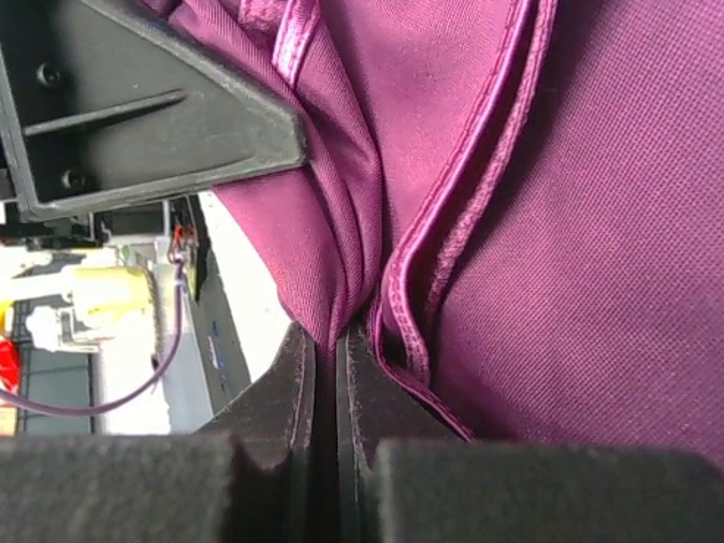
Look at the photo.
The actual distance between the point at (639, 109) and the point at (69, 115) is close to 5.6 in.
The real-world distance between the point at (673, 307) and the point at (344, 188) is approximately 3.0 in.
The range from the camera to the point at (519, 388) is 4.2 in.
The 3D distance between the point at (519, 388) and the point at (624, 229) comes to 1.4 in.
